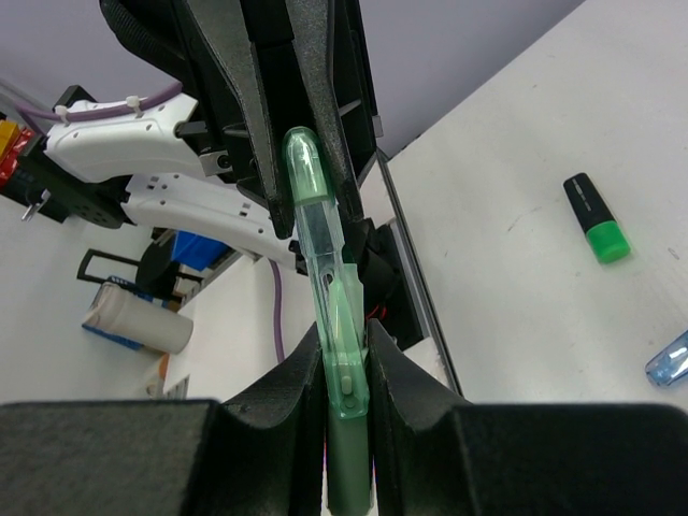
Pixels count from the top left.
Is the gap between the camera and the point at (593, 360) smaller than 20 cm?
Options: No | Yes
No
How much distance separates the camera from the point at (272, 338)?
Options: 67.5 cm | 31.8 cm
67.5 cm
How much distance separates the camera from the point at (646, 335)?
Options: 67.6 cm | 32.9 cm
32.9 cm
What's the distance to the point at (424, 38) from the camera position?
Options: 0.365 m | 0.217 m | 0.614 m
0.614 m
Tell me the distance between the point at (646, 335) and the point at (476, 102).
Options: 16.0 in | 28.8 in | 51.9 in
16.0 in
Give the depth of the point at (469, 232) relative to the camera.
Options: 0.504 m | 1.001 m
0.504 m
